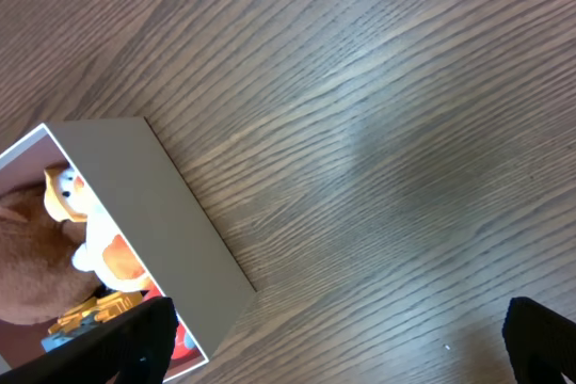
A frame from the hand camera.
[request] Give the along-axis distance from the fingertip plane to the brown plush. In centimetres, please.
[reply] 14.8 centimetres
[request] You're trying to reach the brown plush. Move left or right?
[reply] left
